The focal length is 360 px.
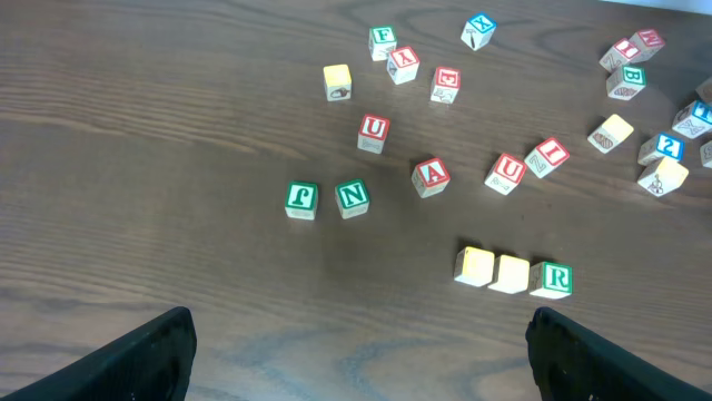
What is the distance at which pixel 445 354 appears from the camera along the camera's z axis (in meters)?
0.353

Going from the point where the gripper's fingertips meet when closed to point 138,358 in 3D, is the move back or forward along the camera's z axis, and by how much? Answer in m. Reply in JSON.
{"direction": "back", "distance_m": 0.022}

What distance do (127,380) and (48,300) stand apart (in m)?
0.387

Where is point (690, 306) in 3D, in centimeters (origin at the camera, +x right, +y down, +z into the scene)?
(35.7, 11.4, 38.5)

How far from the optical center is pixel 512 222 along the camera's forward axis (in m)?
0.410

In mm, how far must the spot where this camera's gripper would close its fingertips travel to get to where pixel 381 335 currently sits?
281

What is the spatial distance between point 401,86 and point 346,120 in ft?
0.297

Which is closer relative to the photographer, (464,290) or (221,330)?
(221,330)

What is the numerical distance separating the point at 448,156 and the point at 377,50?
0.554ft

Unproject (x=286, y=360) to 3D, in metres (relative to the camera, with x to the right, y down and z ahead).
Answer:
(-0.069, 0.152, 0.344)

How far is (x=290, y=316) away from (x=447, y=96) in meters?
0.320

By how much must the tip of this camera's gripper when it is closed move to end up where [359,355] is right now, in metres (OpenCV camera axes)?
(0.002, 0.116, 0.253)

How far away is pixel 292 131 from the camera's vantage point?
1.441 feet

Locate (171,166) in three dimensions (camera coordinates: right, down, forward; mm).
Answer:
(-214, -39, 413)

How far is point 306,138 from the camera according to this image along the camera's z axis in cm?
43.6

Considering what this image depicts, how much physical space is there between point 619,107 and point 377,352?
0.449 metres

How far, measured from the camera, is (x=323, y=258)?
1.255 feet

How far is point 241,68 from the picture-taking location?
471 millimetres

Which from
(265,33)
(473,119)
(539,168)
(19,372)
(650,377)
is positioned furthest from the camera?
(265,33)

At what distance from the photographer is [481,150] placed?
44.3 cm

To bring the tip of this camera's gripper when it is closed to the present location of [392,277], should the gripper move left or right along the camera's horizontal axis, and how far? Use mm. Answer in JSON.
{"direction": "right", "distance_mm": 36}

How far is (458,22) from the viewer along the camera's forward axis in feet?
1.720

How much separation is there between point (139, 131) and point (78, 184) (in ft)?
0.284

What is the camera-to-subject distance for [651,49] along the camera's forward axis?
48.8cm

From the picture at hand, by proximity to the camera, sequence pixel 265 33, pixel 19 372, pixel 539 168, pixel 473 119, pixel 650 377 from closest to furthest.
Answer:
pixel 650 377 → pixel 19 372 → pixel 539 168 → pixel 473 119 → pixel 265 33

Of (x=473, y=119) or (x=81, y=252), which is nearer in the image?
(x=81, y=252)

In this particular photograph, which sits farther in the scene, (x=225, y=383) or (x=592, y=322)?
(x=592, y=322)
